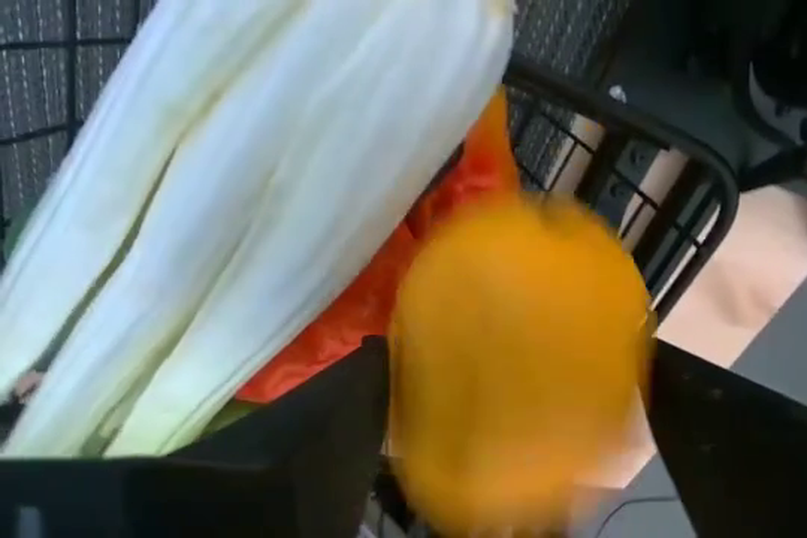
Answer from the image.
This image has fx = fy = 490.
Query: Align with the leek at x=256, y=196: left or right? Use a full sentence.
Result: In the photo, the leek at x=256, y=196 is found to the left of the gripper.
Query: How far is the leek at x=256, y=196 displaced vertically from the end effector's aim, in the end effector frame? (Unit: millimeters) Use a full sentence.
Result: Measured in the wrist cam image, the leek at x=256, y=196's vertical distance from the end effector's aim line is 38 millimetres up.
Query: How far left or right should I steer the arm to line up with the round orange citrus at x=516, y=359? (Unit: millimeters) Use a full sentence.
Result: Lining my fingers up with the round orange citrus at x=516, y=359 takes a sideways move of 2 millimetres left.
